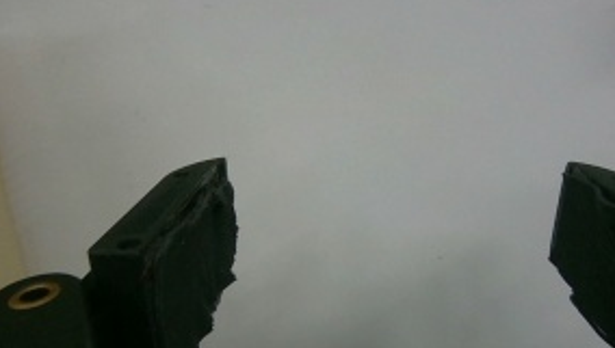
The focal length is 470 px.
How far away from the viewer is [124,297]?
2.71 inches

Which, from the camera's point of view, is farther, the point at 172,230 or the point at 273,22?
the point at 273,22

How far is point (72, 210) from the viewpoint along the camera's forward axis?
21.9cm

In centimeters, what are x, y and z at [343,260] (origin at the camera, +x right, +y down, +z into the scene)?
(1.5, 3.5, 18.9)

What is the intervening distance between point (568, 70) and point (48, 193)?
277mm

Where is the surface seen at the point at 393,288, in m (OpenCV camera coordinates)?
(0.033, 0.044, 0.179)

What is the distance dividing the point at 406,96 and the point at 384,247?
0.315 ft

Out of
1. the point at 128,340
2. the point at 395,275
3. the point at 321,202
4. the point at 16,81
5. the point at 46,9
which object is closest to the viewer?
the point at 128,340

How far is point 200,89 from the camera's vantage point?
0.880ft

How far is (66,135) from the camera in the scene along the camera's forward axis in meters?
0.252

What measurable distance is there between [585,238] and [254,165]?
0.539 feet

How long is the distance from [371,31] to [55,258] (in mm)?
210

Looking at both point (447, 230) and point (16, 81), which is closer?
point (447, 230)

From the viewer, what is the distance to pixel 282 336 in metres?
0.172

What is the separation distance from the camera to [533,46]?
0.886 ft

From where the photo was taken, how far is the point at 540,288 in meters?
0.173

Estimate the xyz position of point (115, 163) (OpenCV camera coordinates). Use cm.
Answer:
(-9.2, -0.5, 23.6)

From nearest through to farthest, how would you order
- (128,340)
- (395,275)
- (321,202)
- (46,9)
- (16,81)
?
(128,340), (395,275), (321,202), (16,81), (46,9)

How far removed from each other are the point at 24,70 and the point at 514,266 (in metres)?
0.290

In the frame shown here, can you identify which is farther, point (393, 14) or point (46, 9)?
point (46, 9)

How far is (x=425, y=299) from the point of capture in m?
0.175

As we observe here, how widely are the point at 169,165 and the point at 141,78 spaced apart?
0.245 feet

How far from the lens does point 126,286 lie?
0.224ft
